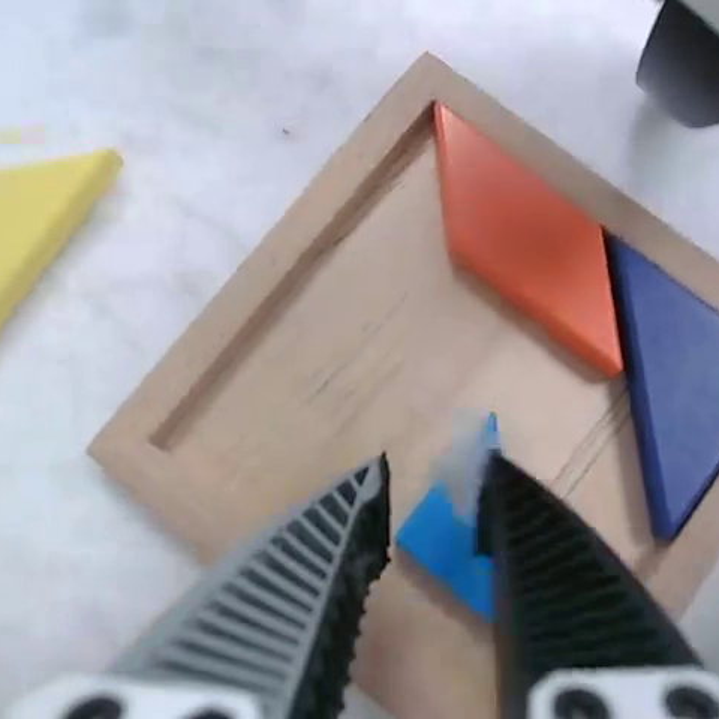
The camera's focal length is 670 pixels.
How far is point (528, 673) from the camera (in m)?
0.080
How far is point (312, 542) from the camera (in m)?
0.103
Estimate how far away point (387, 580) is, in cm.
14.8
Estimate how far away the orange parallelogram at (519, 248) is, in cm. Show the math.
Physical span ~ 2.7 cm
Edge pixels: (488, 288), (561, 197)
Span in pixels = sqrt((561 - 488)**2 + (288 - 197)**2) = 117 px
Depth = focal length * physical span / span in pixels = 670 * 2.7 / 117 = 15.5 cm
